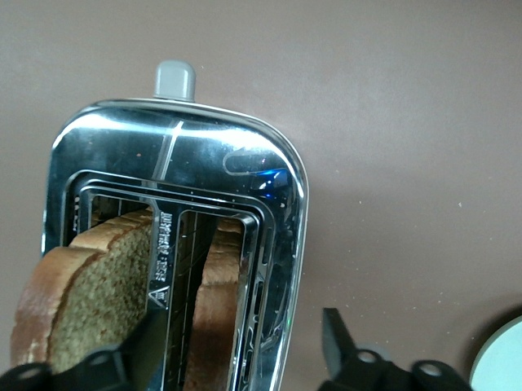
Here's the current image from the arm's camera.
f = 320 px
Is the bread at 82,300 less than 4 cm from where the fingers end? (yes/no) -> No.
